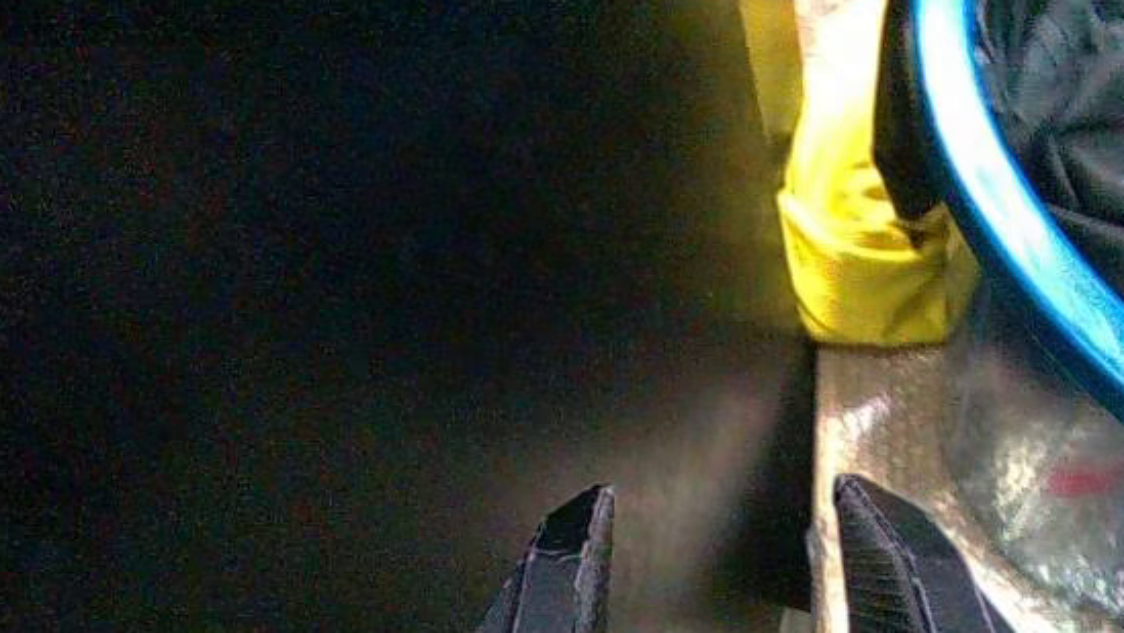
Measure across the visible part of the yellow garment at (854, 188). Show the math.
Real size ≈ 17.2 cm
Edge pixels: (814, 65), (906, 343)
Size in the image = √((906 - 814)² + (343 - 65)²) = 293 px
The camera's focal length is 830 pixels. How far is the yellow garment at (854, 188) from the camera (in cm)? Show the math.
Distance from the camera = focal length × real size / size in the image = 830 × 17.2 / 293 = 48.7 cm
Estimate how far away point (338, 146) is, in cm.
12.4
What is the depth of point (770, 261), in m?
0.436
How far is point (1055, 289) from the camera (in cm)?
18.2
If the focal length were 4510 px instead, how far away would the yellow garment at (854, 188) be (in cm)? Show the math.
Distance from the camera = focal length × real size / size in the image = 4510 × 17.2 / 293 = 264.8 cm
